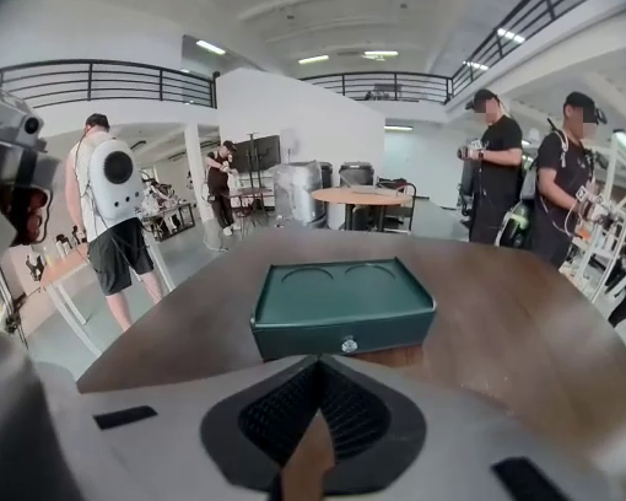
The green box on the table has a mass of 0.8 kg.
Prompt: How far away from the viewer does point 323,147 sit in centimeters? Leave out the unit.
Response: 379

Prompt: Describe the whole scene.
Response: A dark green box with a shiny knob on its front sits on a brown wooden table, just beyond the jaws of a gripper. Behind it is a large white room with a railed upper level, where several people stand, some of them holding or working with equipment. A round wooden table and some large wrapped or dark cylindrical objects are further back.

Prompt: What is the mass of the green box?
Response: The green box has a mass of 0.8 kg.

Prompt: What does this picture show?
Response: It shows a gripper facing a green box on a wooden table in a spacious workshop-like room with people in the background.

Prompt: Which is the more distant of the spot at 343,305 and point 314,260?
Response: point 314,260

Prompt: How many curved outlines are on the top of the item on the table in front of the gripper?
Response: Two

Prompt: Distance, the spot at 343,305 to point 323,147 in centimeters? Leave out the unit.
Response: 422

